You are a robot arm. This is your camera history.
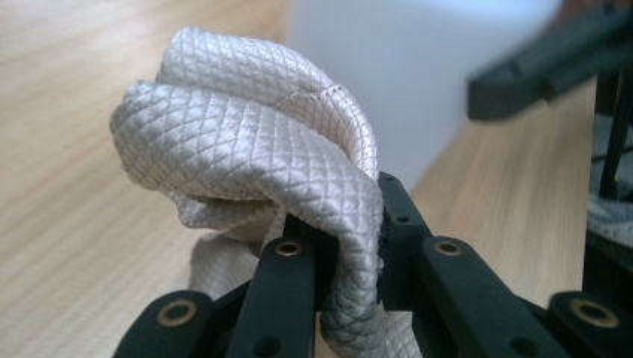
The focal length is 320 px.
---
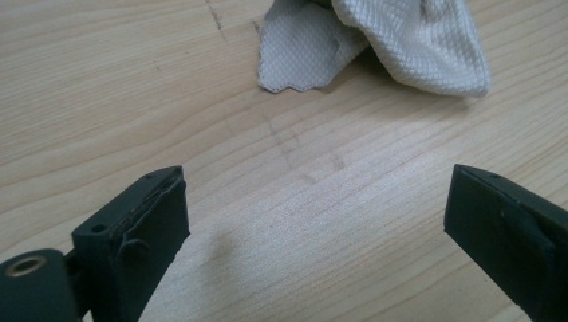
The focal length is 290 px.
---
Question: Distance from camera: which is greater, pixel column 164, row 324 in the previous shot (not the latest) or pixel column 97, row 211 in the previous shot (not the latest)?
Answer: Pixel column 97, row 211 in the previous shot (not the latest)

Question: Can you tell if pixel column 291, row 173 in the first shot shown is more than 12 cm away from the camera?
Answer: Nope

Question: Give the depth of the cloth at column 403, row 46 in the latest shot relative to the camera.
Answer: 14.4 cm

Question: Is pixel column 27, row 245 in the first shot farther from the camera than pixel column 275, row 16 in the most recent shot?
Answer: Nope

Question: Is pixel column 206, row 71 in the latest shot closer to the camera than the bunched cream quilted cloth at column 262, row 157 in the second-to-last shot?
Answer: Nope

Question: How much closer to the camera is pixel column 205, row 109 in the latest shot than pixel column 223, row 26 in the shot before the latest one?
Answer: 9.1 cm

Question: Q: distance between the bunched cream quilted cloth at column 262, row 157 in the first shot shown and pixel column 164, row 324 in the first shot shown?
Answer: 3.4 cm

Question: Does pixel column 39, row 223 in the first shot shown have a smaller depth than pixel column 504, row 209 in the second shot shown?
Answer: Nope

